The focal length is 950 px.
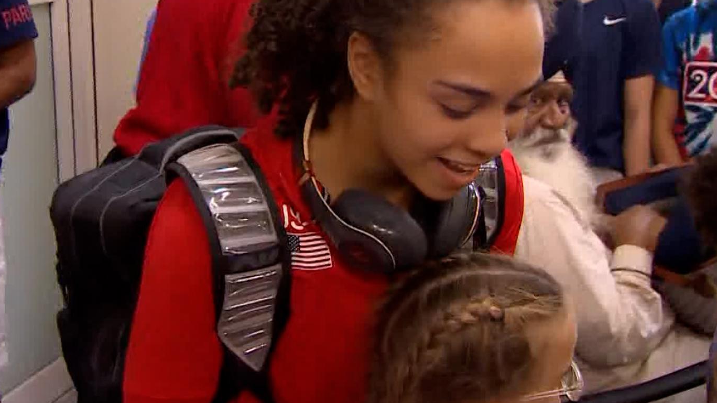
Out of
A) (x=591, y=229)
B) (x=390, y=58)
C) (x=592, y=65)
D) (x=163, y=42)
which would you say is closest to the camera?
(x=390, y=58)

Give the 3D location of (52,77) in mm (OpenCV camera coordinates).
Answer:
(-852, -346, 2687)

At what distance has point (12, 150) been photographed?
2.56 meters

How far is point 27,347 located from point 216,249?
1995 mm

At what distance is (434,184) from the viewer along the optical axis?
931 millimetres

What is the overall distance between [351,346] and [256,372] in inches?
4.0

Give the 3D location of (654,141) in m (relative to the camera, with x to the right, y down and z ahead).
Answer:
(0.75, -0.15, 2.39)

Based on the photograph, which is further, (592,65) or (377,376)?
(592,65)

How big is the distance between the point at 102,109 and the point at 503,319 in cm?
209

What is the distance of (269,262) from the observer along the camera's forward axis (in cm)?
93

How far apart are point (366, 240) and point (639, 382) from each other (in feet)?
3.26

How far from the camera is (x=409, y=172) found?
941mm

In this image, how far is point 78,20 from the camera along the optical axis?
2733 mm

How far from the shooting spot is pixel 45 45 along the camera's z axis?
2.64m

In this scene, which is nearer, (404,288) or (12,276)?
(404,288)

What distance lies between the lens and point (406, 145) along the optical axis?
0.91 meters

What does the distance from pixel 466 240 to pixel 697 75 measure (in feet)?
5.04

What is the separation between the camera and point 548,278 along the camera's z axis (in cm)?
106

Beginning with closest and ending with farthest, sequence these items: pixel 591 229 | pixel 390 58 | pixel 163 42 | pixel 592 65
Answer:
pixel 390 58 < pixel 163 42 < pixel 591 229 < pixel 592 65

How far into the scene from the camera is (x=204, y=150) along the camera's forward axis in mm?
999

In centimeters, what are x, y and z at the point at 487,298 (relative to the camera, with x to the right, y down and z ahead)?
(14, 10, 100)

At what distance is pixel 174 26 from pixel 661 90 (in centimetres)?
143
